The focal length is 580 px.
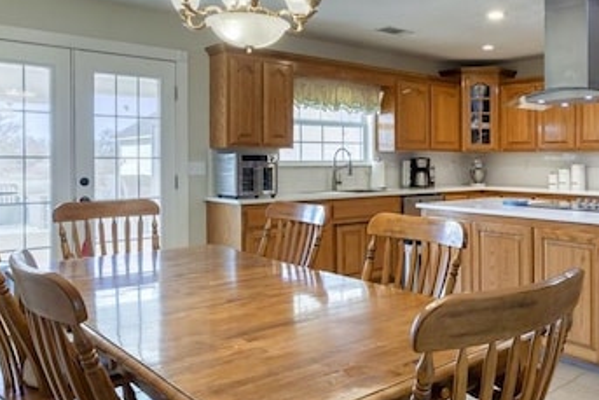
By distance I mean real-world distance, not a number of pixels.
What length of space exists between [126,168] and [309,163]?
185cm

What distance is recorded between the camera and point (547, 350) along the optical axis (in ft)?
3.54

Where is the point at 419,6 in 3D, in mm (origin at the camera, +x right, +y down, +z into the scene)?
(911, -1445, 4360)

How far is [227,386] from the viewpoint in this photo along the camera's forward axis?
1194 mm

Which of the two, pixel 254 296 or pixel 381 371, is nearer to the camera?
pixel 381 371

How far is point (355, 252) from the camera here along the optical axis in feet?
17.3

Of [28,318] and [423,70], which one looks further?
[423,70]

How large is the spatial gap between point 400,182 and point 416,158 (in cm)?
34

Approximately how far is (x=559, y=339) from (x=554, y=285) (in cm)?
16

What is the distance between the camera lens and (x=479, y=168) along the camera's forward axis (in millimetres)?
6935

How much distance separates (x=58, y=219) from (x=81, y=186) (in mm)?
1498

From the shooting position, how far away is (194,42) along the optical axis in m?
4.95

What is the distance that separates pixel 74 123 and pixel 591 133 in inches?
180

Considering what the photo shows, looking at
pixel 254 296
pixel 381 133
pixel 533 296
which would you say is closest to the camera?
pixel 533 296

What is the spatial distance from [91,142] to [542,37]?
13.0 feet

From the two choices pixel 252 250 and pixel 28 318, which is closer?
pixel 28 318

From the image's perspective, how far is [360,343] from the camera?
1427mm

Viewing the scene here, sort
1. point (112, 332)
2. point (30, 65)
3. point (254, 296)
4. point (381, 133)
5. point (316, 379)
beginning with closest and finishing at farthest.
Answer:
point (316, 379) → point (112, 332) → point (254, 296) → point (30, 65) → point (381, 133)

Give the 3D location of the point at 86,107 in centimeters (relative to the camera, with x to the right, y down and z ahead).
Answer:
(-147, -64, 448)

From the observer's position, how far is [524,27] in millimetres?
4893

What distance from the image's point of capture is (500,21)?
15.6ft

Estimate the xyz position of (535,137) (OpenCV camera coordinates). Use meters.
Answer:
(2.54, -0.68, 6.03)

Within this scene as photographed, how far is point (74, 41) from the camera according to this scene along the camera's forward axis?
174 inches
